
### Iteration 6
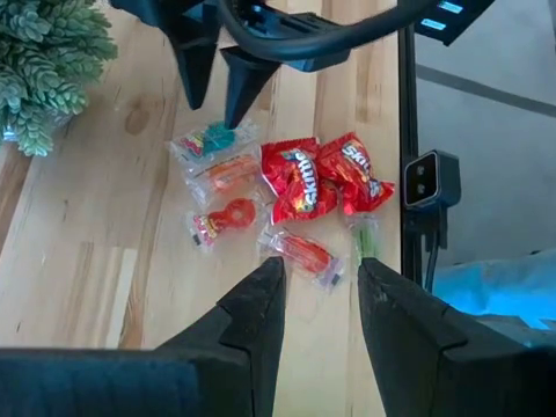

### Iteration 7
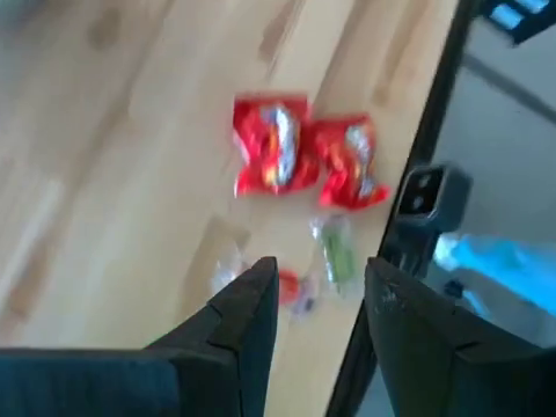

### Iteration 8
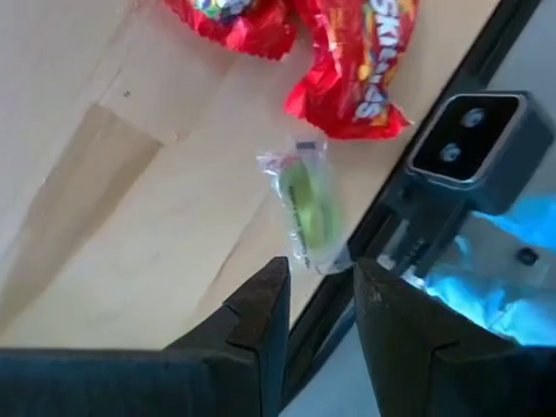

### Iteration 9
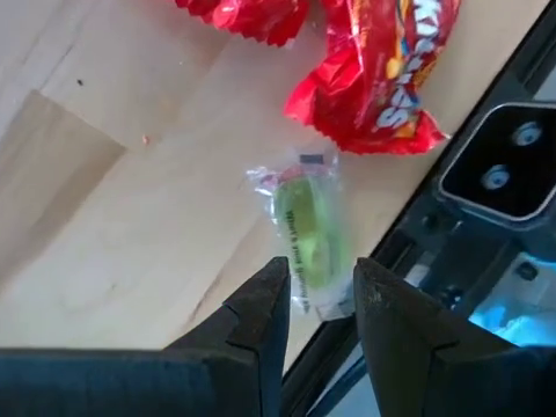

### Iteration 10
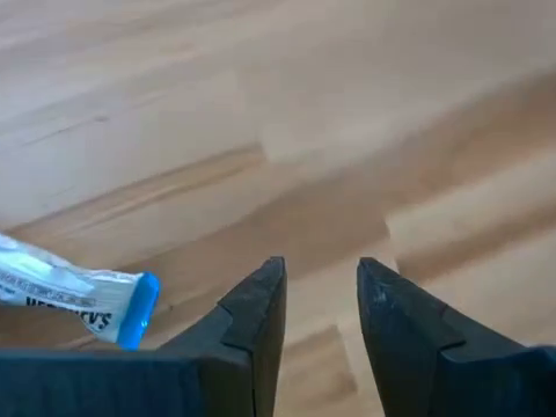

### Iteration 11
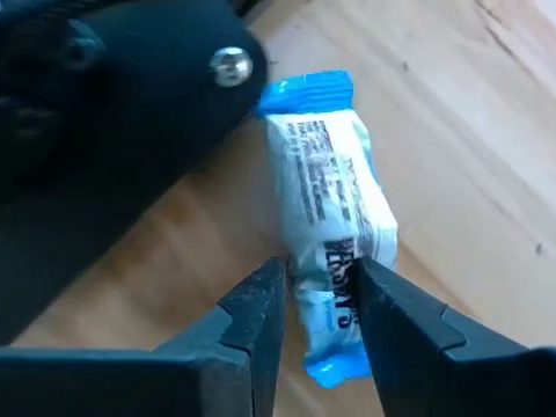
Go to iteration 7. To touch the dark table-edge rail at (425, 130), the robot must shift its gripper 4.3 in right, 0.4 in up and 9.4 in forward.
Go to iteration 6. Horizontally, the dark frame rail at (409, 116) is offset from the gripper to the right.
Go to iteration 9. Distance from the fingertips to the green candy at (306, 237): 1.3 in.
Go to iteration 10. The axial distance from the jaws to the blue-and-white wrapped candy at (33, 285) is 0.8 in.
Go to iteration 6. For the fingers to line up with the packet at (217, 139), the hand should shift 3.0 in left.
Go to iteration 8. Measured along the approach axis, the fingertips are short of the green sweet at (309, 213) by 3.1 in.
